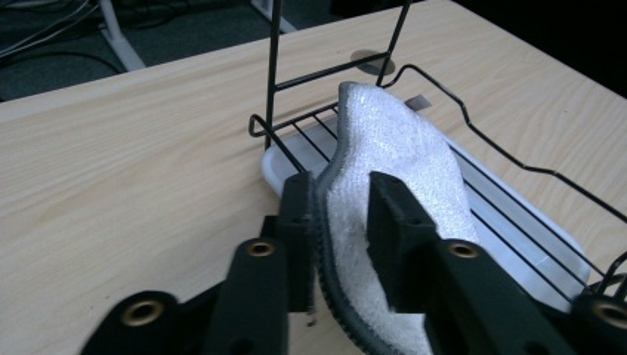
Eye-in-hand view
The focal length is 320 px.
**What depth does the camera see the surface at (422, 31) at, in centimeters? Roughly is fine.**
41 cm

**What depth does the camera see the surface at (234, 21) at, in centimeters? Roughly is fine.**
163 cm

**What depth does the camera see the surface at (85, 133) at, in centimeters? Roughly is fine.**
23 cm

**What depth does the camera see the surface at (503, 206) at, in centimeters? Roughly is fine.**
22 cm

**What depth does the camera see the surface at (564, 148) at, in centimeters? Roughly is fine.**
31 cm

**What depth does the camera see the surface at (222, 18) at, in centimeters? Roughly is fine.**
163 cm

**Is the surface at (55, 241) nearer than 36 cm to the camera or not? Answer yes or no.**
yes

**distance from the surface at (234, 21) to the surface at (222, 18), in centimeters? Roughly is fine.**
6 cm

